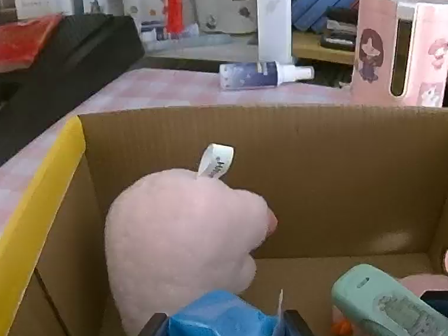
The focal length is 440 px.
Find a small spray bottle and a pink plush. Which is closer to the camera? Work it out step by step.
Small spray bottle: pixel (234, 75), depth ≈ 52.2 cm
Pink plush: pixel (182, 236), depth ≈ 19.8 cm
Comparison: 19.8 < 52.2
Closer to the camera: pink plush
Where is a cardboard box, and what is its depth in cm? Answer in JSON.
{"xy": [382, 188], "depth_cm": 26.5}
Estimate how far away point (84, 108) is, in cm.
52.5
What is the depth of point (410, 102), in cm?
32.5
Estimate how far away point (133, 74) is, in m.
0.600
